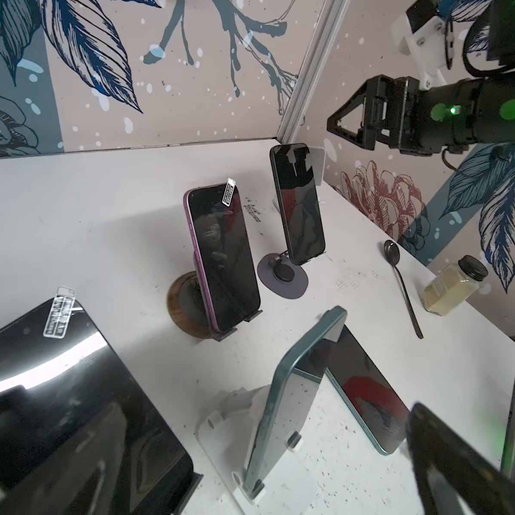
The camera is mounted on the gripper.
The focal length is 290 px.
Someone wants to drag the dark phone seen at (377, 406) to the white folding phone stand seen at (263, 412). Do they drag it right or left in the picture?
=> left
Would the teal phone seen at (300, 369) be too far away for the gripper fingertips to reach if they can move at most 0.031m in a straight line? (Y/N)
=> Y
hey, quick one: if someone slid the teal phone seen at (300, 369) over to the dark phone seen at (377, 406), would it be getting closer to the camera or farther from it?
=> farther
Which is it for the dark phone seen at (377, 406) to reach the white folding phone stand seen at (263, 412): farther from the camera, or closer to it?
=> closer
